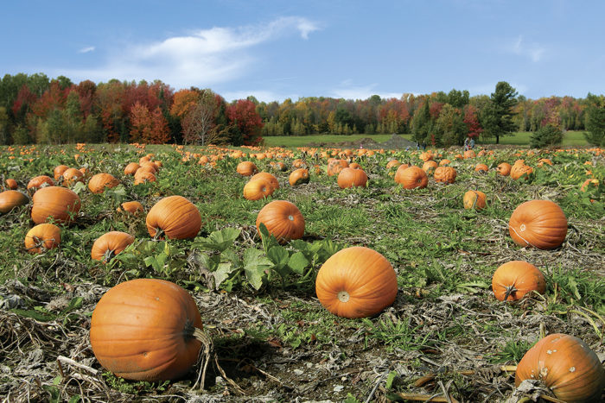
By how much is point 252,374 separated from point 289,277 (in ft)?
5.29

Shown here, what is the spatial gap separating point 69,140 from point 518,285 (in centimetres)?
4878

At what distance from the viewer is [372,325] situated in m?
3.33

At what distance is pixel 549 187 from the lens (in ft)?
28.4

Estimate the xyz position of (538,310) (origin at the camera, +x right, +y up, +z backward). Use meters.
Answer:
(2.11, -0.97, -3.57)

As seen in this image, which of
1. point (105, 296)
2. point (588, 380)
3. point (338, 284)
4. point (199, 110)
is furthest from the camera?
point (199, 110)

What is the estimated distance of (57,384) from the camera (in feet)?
8.23

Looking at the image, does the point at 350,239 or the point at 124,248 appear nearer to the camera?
the point at 124,248

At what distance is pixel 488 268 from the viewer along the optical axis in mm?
4766

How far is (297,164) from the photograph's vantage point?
12.9 metres

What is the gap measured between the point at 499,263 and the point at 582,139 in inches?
2912

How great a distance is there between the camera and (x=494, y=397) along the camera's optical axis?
2453mm

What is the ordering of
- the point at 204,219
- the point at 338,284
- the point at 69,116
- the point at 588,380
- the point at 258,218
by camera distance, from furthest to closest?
the point at 69,116 → the point at 204,219 → the point at 258,218 → the point at 338,284 → the point at 588,380

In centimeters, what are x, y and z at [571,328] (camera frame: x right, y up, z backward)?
(216, -102, -322)

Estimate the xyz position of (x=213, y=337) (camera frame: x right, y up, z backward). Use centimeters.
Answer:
(-69, -105, -307)

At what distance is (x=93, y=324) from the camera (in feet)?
8.84

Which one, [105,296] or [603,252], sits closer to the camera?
[105,296]

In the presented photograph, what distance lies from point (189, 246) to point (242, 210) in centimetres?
217

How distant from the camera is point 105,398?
2461 mm

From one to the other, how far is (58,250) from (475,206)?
6561 millimetres

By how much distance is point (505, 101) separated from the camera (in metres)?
67.3

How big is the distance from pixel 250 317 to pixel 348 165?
8.28 meters

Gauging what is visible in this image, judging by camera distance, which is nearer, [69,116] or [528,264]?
[528,264]
